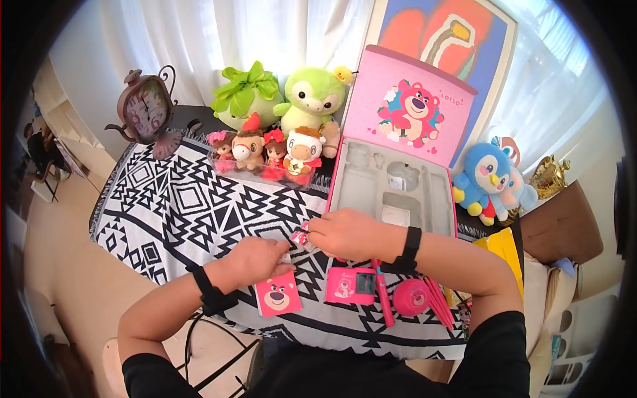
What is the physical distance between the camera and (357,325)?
365 mm

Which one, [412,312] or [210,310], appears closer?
[210,310]

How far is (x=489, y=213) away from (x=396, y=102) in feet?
1.454

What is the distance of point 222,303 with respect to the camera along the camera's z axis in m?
0.304

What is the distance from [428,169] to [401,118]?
0.152 meters

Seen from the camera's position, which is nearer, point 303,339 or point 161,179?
point 303,339

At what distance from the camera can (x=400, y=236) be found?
28.6cm

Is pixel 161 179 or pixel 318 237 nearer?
pixel 318 237

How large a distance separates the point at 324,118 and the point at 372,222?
1.100 feet

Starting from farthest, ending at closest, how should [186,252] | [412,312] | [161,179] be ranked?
[161,179] → [186,252] → [412,312]

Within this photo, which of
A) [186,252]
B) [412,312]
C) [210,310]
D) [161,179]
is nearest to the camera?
[210,310]

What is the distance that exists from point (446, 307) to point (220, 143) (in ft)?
2.204

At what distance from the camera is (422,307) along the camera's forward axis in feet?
1.110

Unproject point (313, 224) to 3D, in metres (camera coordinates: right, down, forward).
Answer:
(-0.009, 0.027, 0.337)

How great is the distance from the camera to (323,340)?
34.4 centimetres

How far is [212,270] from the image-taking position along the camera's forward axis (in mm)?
284

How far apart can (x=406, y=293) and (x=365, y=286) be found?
3.41 inches

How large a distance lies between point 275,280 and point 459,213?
1.746 feet

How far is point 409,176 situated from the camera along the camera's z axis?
19.72 inches

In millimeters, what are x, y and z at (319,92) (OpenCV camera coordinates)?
(1, -251, 394)

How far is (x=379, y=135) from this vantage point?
47.5 centimetres

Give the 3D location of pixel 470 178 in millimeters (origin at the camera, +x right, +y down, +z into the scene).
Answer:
(417, -80, 442)

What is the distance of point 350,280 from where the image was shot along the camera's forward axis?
0.354 meters
